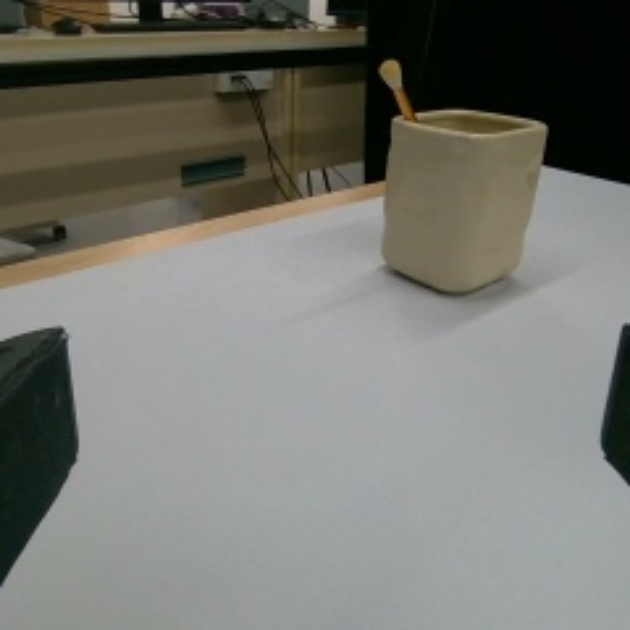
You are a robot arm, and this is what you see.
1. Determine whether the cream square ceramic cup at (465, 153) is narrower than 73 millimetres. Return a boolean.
False
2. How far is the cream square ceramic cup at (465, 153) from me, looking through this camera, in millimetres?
About 337 millimetres
